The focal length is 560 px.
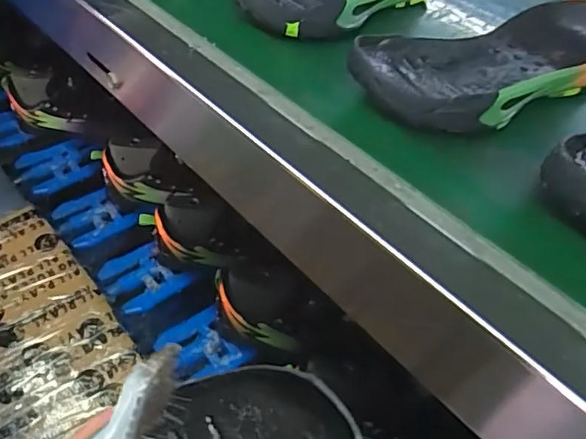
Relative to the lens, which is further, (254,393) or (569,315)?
(569,315)

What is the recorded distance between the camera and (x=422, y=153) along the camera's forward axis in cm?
42.5

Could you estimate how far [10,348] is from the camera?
63.2cm

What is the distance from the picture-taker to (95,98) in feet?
2.875

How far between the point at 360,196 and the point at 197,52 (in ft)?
0.625

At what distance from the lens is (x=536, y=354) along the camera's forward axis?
1.022ft

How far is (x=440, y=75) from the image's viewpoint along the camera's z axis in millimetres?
460

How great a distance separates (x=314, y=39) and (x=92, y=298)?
438mm

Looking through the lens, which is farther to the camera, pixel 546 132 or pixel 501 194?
pixel 546 132

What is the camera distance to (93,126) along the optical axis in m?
0.907

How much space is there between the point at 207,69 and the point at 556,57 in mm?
268

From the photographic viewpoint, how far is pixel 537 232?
0.382m

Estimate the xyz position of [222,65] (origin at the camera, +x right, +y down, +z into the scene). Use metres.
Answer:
(-0.060, -0.125, 0.448)

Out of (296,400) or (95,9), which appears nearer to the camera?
(296,400)

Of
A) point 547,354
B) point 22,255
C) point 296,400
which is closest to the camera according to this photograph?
point 296,400

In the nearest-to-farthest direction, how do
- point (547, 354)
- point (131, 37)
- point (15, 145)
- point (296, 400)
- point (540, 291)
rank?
point (296, 400), point (547, 354), point (540, 291), point (131, 37), point (15, 145)

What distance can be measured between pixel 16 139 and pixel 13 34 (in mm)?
246

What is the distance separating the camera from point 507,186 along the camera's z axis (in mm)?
404

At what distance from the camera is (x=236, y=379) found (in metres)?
0.252

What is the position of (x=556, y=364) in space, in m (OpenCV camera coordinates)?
(0.122, 0.069, 0.309)

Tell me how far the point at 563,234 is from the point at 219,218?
0.439 meters

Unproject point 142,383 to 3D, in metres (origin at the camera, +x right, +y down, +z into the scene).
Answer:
(-0.061, 0.066, 0.220)

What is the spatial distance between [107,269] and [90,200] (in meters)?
0.135
